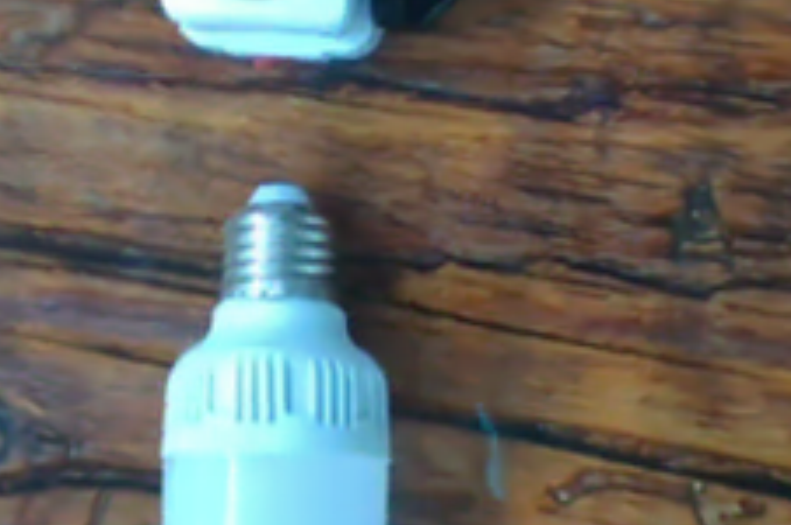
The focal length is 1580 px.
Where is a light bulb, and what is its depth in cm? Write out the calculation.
Location: (278, 393)
Endpoints: (166, 411), (386, 411)
Size in pixels = 386 - 166 = 220 px
Real size ≈ 4.7 cm
Distance = focal length × real size / size in pixels = 1580 × 4.7 / 220 = 33.8 cm
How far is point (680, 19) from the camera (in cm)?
35.7
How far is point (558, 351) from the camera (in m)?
0.37
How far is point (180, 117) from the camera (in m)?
0.37
